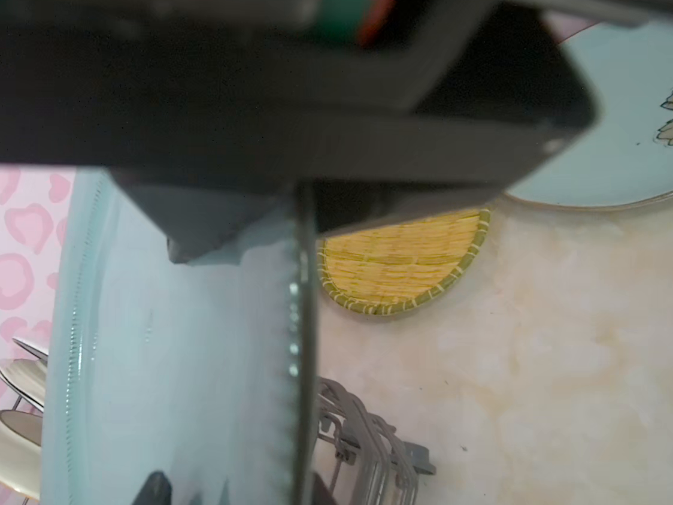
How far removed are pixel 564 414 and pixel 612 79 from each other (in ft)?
0.900

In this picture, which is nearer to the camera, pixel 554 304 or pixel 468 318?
pixel 554 304

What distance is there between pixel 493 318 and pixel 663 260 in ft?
0.351

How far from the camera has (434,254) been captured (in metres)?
0.418

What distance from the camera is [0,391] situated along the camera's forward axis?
0.440 meters

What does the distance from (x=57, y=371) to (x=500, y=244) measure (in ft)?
1.205

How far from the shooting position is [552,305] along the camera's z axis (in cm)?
36.0

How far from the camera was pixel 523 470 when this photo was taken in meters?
0.310

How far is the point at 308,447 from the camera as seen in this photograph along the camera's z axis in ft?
0.210

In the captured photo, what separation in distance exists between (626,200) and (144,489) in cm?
39.6

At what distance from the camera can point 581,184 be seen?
39.7 centimetres

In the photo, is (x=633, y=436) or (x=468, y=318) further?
(x=468, y=318)

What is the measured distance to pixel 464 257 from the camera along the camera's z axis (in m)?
0.388

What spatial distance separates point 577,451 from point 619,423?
29 millimetres

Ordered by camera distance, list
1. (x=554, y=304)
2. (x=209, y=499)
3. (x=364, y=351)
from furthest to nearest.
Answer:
(x=364, y=351), (x=554, y=304), (x=209, y=499)

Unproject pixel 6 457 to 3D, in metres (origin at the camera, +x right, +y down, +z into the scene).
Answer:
(-0.270, 0.161, 0.272)

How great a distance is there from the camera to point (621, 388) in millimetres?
314

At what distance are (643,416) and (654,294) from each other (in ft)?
0.259

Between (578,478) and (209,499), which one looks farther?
(578,478)

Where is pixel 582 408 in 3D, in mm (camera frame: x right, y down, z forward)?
(155, 98, 316)

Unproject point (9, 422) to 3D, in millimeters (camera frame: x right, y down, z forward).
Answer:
(-306, 152, 313)

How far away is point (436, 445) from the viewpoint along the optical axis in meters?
0.342

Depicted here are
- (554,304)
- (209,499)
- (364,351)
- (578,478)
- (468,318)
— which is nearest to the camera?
(209,499)
